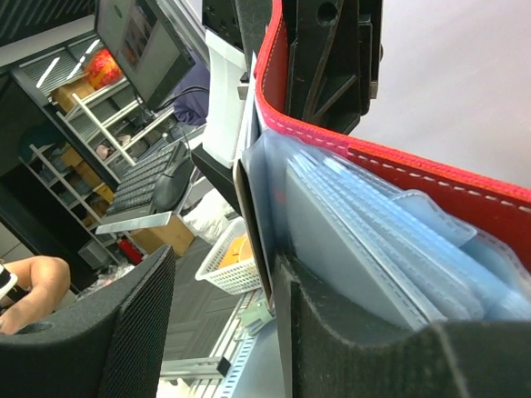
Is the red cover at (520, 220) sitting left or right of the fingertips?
right

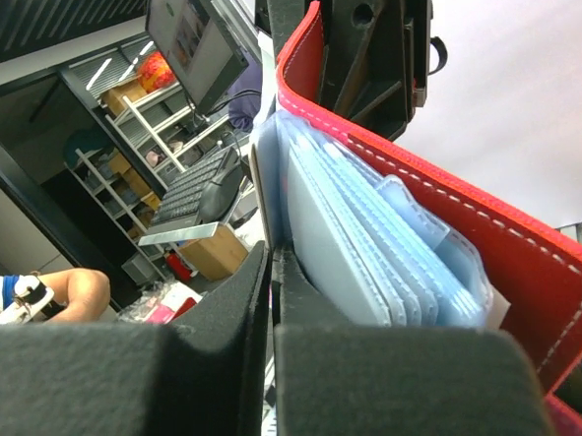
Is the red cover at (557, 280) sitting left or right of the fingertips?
right

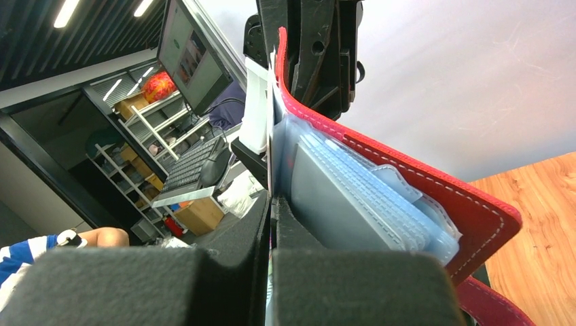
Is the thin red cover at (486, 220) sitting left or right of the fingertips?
right

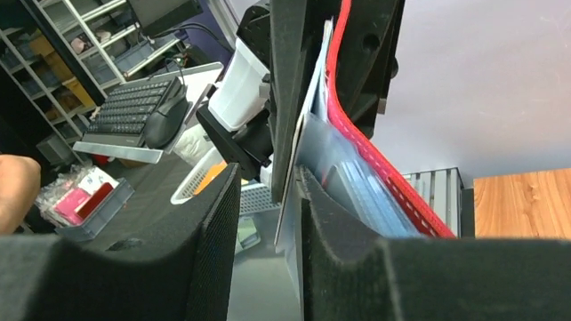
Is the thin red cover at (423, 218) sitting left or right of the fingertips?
right

